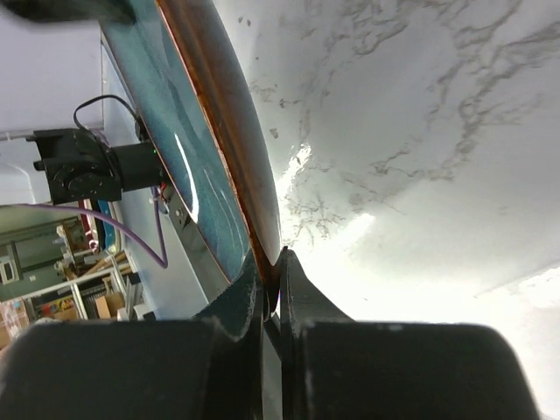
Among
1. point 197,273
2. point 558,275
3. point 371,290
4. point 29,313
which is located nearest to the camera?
point 558,275

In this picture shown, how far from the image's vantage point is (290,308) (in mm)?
84

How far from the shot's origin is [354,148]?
0.682 feet

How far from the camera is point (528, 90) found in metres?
0.131

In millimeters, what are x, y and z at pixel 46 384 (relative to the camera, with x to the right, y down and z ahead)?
(-21, 16, 31)

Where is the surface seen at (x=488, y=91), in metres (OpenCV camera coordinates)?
(0.088, -0.050, 0.142)

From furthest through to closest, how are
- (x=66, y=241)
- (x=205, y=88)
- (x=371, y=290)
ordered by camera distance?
(x=66, y=241) > (x=371, y=290) > (x=205, y=88)

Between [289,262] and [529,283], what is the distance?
10.9cm

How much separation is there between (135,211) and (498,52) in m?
0.695

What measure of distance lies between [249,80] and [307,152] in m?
0.086

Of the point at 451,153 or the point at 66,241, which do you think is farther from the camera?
the point at 66,241

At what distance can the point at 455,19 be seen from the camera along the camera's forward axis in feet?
0.478

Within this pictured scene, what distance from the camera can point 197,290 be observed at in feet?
1.664

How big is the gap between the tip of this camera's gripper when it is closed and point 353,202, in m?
0.091

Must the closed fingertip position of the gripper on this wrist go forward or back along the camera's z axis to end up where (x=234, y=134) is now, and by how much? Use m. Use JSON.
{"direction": "back", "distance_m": 0.054}

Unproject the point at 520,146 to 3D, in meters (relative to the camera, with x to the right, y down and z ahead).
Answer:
(0.099, -0.026, 0.138)

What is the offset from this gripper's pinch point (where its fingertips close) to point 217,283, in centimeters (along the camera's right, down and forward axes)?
(-7.6, 7.2, 28.7)

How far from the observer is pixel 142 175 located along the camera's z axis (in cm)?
44.9

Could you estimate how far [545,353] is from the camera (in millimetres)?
150

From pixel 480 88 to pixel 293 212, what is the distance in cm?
15.9

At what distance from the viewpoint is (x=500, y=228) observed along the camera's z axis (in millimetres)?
152

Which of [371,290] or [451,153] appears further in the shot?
[371,290]

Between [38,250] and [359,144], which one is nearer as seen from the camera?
[359,144]

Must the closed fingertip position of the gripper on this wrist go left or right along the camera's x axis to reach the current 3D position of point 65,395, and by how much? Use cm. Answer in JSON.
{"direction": "left", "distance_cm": 1.7}

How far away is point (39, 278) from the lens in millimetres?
4478

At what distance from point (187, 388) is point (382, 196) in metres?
0.185

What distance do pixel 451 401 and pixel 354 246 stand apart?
20.2 cm
